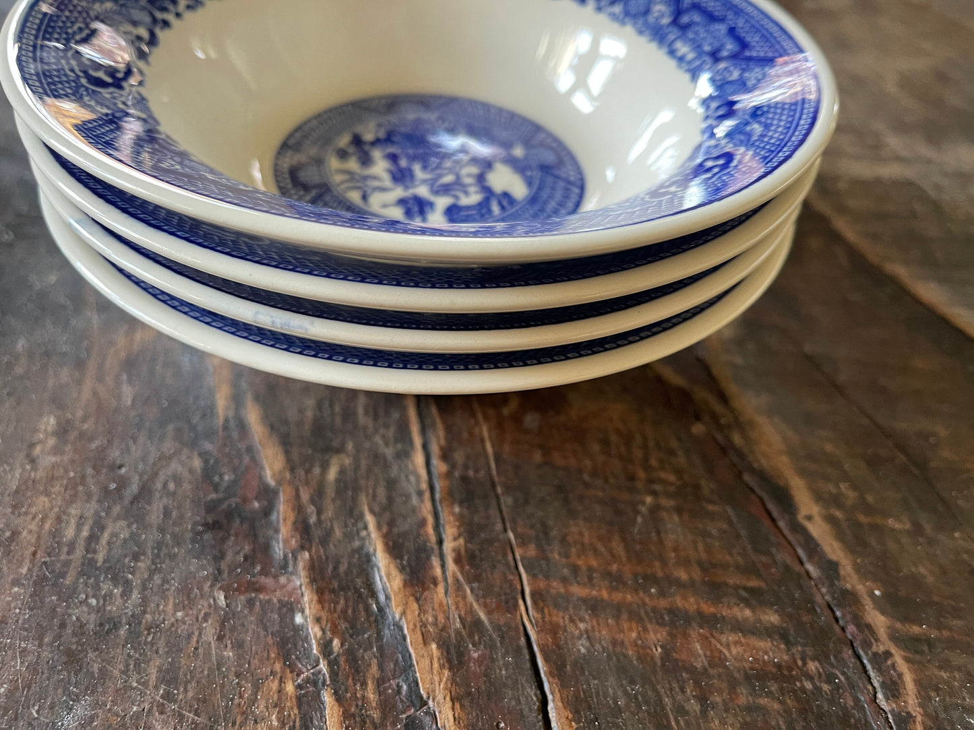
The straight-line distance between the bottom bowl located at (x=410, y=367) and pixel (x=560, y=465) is 5 centimeters.
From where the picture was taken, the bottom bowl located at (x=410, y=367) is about 19 centimeters away.
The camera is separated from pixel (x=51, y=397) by 21 centimeters.
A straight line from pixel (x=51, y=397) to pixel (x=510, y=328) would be 12 centimeters long.
